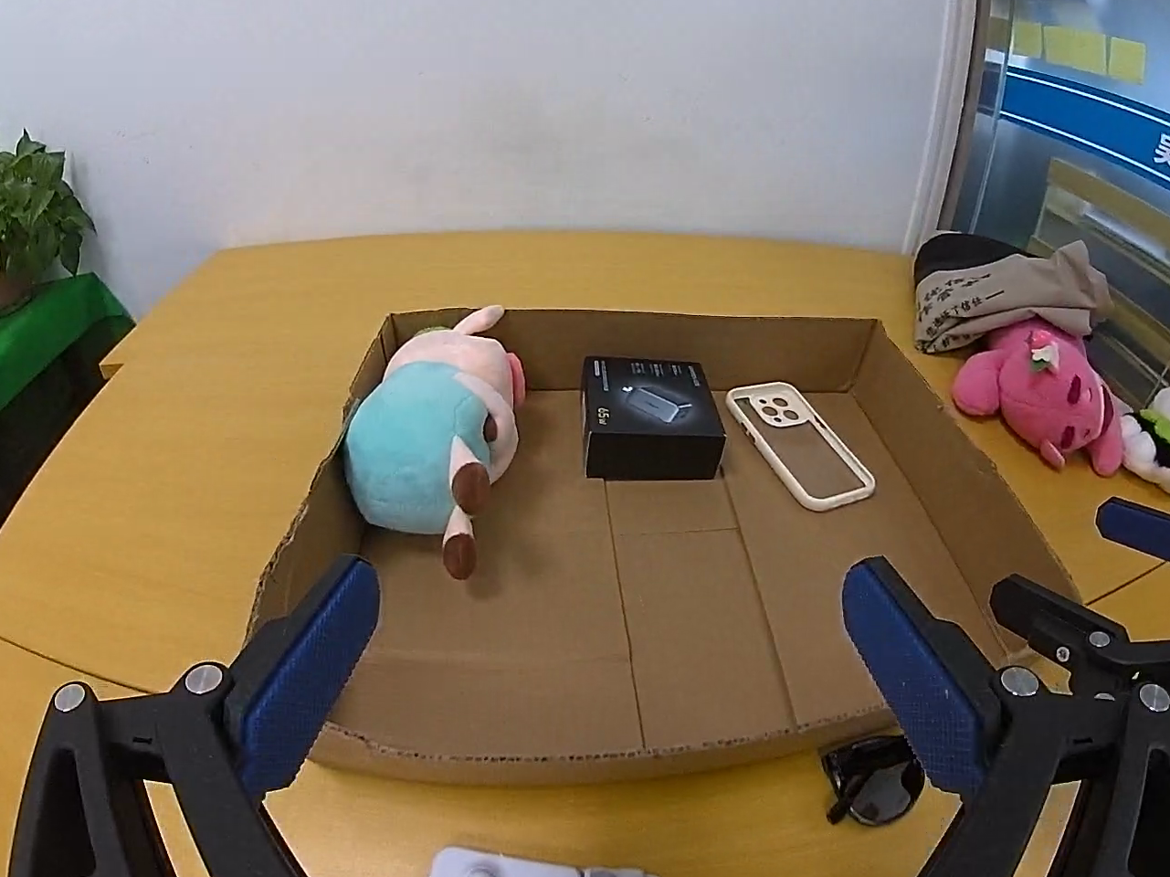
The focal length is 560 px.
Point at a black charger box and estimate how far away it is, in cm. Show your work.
Position in the image: (652, 422)
Endpoints: (584, 418), (720, 418)
Span in the image = 720 - 584 = 136 px
Actual span ~ 10.3 cm
Depth = focal length * actual span / span in the image = 560 * 10.3 / 136 = 42.4 cm
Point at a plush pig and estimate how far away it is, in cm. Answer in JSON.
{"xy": [428, 443], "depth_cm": 30.4}
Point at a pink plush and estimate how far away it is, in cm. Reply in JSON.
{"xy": [1032, 377], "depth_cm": 46.3}
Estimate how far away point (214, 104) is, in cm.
68.0
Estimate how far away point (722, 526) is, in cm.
38.6
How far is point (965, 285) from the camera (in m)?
0.622
